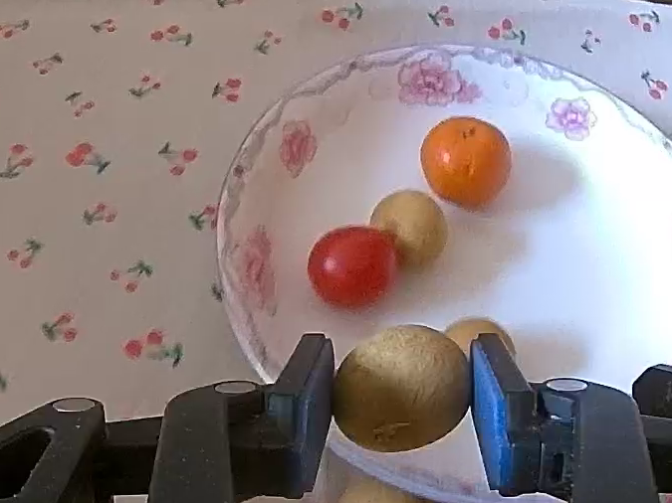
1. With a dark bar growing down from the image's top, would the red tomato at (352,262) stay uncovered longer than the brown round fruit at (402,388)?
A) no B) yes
A)
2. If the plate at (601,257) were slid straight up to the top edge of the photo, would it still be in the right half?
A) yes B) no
A)
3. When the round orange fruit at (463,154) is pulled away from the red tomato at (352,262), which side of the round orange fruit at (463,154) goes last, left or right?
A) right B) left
B)
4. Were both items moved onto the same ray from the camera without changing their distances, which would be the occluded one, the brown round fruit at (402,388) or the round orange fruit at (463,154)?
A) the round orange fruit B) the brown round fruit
A)
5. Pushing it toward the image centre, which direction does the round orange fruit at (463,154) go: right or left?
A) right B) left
B)
